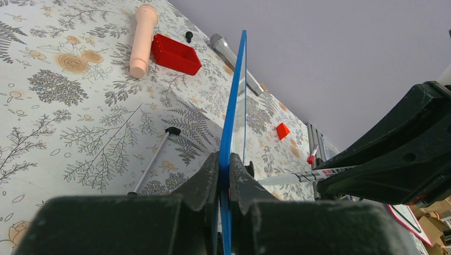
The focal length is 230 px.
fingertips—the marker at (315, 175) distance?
I estimate 10.9 centimeters.
